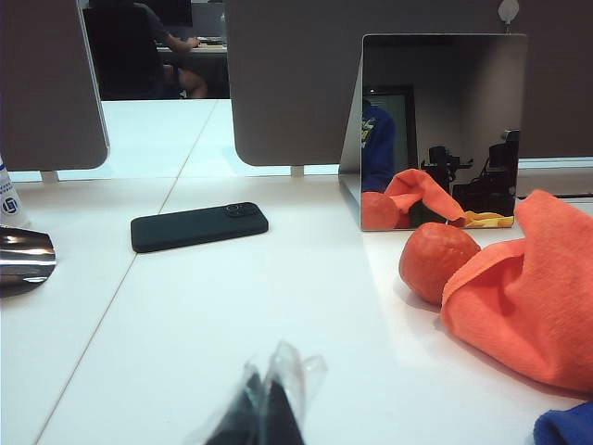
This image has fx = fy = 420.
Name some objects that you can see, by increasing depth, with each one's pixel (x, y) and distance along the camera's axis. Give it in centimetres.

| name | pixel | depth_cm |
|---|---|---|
| orange cloth | [526, 303] | 31.6 |
| red round fruit | [435, 251] | 36.4 |
| dark smartphone | [156, 233] | 50.5 |
| white bottle | [12, 213] | 50.7 |
| rectangular mirror | [442, 113] | 50.9 |
| blue cloth | [378, 133] | 50.9 |
| orange cloth | [410, 186] | 52.5 |
| gray desk divider | [293, 65] | 62.9 |
| gray desk divider | [51, 118] | 62.9 |
| black office chair | [129, 66] | 290.3 |

